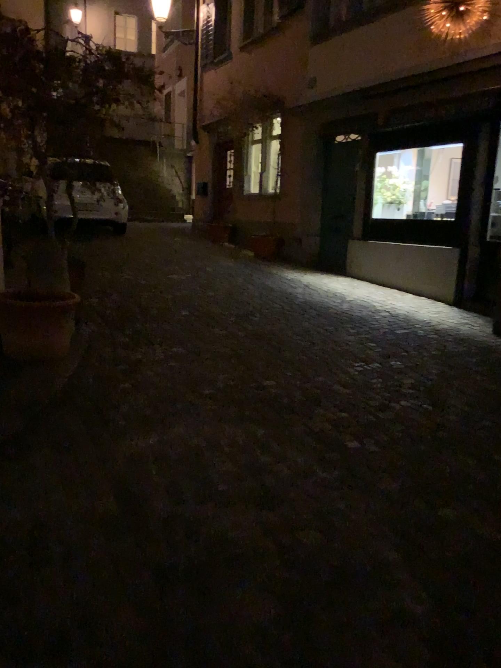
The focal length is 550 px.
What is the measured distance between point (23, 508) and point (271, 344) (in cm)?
268

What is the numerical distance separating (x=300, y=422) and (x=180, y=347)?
61.9 inches

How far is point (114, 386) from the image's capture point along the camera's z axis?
12.0ft

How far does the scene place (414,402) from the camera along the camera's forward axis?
11.8ft

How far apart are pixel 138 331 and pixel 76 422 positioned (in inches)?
69.4

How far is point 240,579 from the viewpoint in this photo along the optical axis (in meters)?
1.93

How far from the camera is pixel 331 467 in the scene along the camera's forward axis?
2746 millimetres

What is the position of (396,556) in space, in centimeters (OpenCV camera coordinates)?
(55, 86, 208)

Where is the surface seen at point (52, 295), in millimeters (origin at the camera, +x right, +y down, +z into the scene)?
(-1352, -218, 3795)

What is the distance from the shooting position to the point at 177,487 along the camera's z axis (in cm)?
248

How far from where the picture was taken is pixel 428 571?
6.58ft

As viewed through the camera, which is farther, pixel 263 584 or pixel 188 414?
pixel 188 414

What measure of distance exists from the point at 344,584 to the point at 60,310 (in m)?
2.70

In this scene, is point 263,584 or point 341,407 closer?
point 263,584

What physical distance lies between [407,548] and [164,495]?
3.36 ft

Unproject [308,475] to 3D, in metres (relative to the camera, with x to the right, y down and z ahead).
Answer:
(0.28, 0.71, 2.66)

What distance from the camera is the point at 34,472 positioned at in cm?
255

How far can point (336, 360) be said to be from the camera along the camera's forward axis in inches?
169

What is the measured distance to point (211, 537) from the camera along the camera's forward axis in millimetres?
2154

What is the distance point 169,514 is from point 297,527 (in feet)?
1.74
